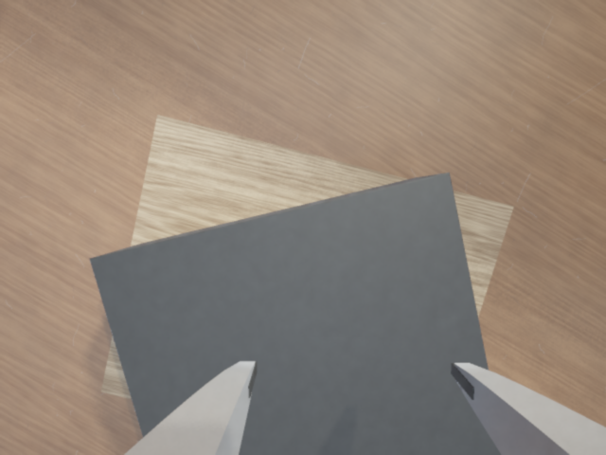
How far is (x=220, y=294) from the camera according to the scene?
0.694 feet

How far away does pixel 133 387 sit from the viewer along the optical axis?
0.720 feet

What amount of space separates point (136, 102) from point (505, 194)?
0.299 meters

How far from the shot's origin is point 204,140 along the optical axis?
0.889 feet

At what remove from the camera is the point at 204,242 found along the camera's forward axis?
20.8cm

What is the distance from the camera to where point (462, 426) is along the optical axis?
0.705 ft

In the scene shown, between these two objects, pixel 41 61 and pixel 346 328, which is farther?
pixel 41 61

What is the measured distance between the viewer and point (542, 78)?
259 mm

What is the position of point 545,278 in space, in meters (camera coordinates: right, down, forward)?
(0.194, 0.041, 0.274)

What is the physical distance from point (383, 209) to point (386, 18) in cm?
15.7

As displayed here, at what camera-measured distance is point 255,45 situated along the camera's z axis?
26.3 centimetres

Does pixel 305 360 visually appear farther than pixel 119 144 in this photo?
No

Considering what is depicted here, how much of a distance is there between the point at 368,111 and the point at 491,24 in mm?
110

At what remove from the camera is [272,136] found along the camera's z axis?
10.62 inches

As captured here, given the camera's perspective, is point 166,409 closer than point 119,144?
Yes

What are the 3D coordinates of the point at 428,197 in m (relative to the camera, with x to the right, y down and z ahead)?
(0.074, -0.018, 0.202)

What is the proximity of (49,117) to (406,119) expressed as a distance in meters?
0.283
